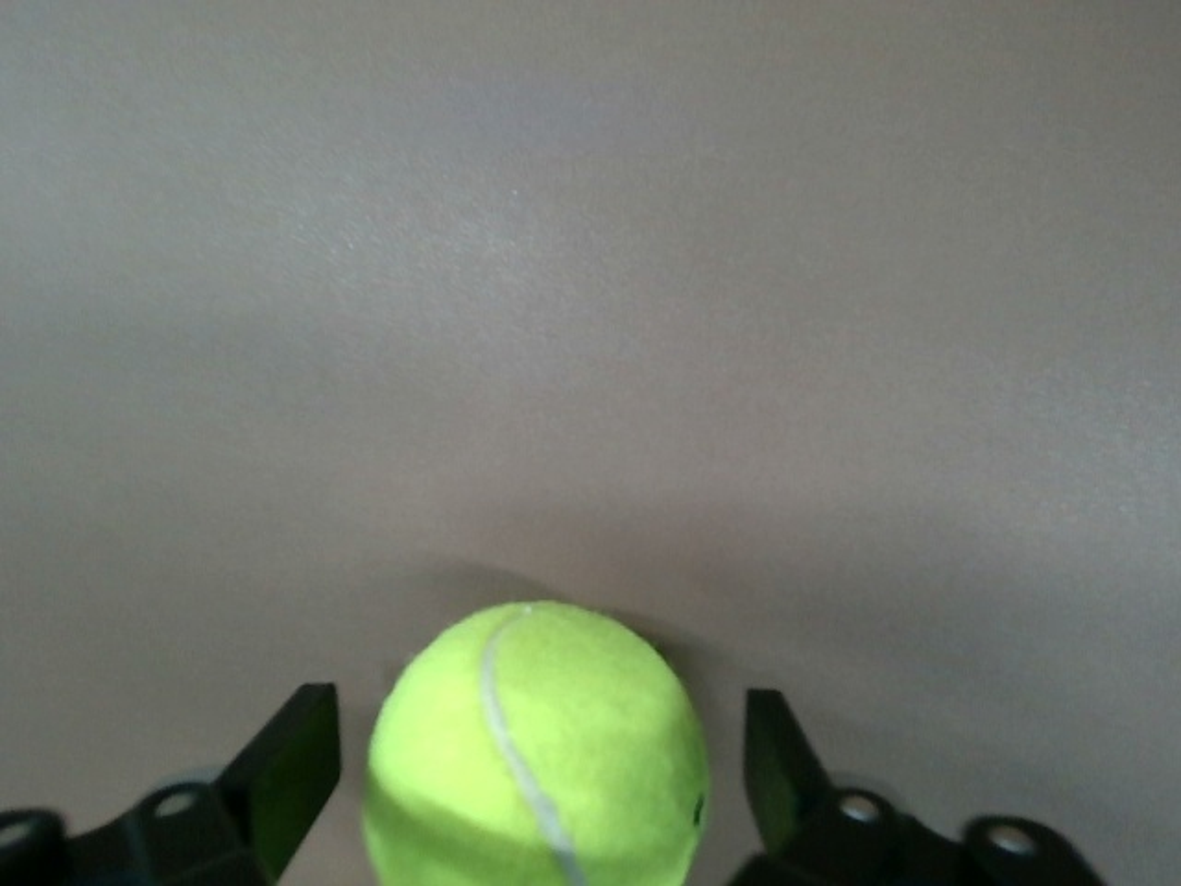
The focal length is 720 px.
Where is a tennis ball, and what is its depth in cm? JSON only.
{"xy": [539, 746], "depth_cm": 11.9}
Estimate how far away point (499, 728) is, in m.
0.120
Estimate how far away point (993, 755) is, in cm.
16.3
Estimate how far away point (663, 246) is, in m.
0.165
